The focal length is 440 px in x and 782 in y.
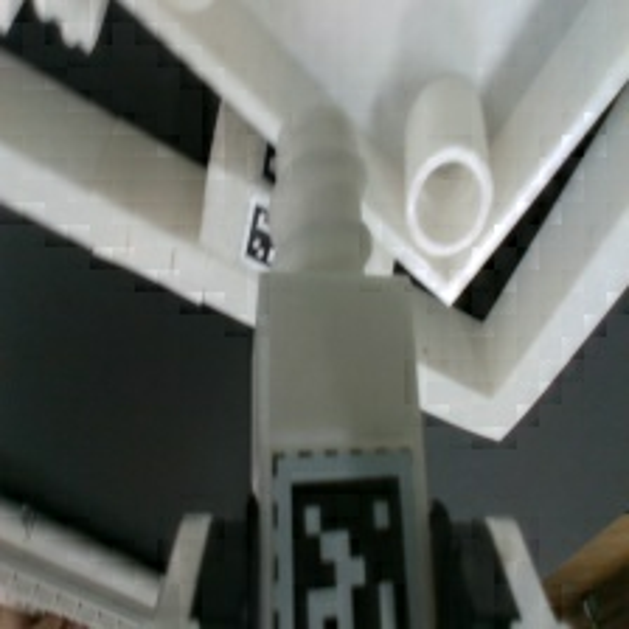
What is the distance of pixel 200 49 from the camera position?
0.520 ft

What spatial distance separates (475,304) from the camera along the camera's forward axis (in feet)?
0.804

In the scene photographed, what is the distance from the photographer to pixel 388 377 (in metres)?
0.083

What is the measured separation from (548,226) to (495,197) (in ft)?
0.151

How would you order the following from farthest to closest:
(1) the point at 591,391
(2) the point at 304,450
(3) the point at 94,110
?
(1) the point at 591,391, (3) the point at 94,110, (2) the point at 304,450

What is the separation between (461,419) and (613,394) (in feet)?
0.348

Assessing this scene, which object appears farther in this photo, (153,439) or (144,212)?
(153,439)

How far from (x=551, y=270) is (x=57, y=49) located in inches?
8.98

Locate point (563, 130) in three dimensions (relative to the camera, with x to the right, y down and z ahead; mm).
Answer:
(88, -36, 160)

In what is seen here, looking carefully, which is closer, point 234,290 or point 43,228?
point 234,290

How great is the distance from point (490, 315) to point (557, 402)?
0.071 metres

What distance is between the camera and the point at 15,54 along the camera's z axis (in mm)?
197

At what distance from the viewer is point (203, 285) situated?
0.211 m

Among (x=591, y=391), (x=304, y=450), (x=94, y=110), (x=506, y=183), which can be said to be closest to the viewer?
(x=304, y=450)

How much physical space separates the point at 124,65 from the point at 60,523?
0.327 metres

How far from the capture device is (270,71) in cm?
17.5

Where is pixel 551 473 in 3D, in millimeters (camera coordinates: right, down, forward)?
(165, 65, 316)

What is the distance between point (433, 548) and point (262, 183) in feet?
0.412

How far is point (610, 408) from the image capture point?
0.278 metres

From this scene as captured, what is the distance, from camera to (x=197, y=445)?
33.8cm

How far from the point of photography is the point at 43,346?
29.5cm

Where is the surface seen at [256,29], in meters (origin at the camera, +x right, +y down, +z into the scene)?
(-0.025, -0.063, 0.177)

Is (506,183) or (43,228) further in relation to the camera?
(43,228)
